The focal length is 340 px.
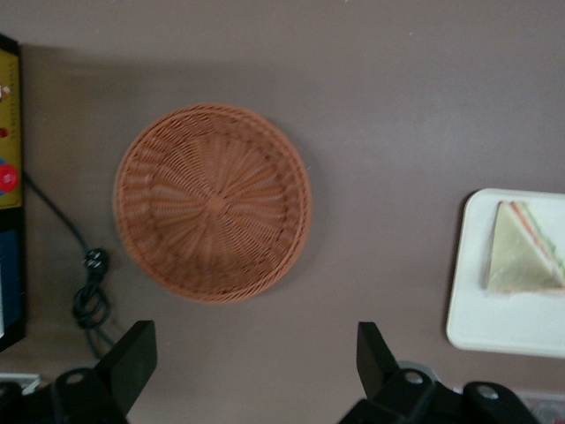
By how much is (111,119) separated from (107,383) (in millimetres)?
527

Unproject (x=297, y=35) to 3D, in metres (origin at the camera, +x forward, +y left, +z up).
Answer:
(0.517, -0.020, 0.274)

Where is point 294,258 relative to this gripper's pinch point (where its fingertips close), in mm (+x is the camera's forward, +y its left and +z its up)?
(341, -26, -9)

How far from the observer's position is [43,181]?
55.9cm

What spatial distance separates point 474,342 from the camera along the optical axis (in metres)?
0.57

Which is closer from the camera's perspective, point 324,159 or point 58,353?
point 324,159

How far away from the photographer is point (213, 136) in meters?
0.53

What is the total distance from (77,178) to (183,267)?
22.7 cm

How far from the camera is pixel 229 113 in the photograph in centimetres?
48.5

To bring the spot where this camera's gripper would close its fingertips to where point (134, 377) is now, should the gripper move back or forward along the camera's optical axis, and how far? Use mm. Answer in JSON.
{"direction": "back", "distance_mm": 38}

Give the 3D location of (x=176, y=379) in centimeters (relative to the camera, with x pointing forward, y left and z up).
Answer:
(59.9, 19.1, -28.6)

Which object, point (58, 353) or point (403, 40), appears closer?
point (403, 40)

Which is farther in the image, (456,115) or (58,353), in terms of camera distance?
(58,353)

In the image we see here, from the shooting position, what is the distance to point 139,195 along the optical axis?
53.0 centimetres

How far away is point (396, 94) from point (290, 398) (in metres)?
0.54

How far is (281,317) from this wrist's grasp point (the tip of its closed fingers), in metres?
0.43

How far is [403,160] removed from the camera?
0.54 meters

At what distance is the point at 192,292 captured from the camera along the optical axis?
52.2 cm

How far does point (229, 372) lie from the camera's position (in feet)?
1.95

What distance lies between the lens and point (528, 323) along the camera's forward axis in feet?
1.84

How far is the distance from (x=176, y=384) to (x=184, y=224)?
289 mm

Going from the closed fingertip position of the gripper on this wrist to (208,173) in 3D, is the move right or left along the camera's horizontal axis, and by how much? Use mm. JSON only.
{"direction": "left", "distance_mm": 107}

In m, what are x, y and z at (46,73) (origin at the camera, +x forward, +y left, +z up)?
(0.536, 0.376, 0.225)

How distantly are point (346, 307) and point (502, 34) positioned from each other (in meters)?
0.48

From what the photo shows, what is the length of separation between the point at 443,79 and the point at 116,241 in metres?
0.58
